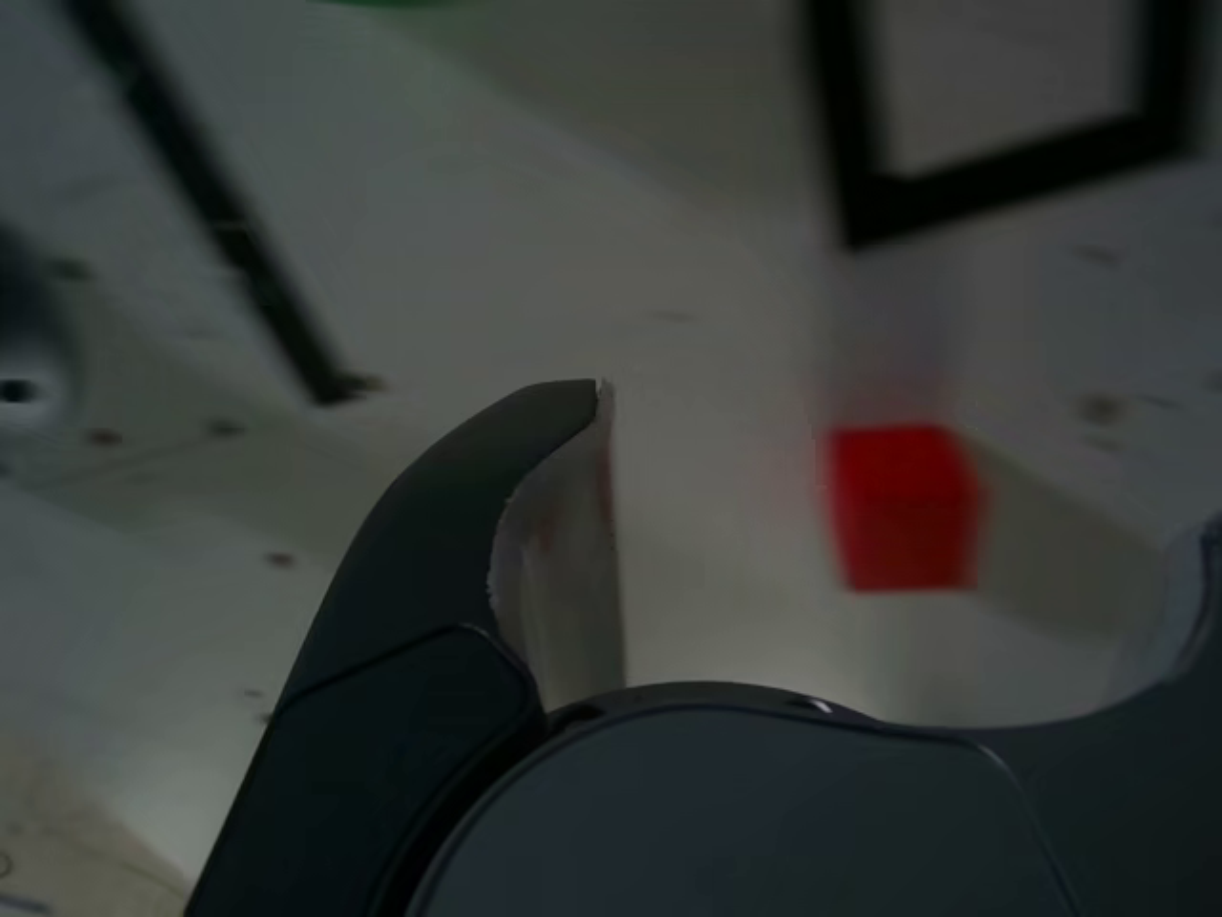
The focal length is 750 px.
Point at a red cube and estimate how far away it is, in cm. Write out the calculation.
Position in the image: (902, 505)
Edge pixels: (828, 510), (981, 504)
Apparent size = sqrt((981 - 828)**2 + (510 - 504)**2) = 153 px
Actual size ~ 4.7 cm
Distance = focal length * actual size / apparent size = 750 * 4.7 / 153 = 23.0 cm
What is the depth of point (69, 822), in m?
0.473
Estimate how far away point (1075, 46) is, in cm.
19.2
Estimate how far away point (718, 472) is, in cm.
27.7
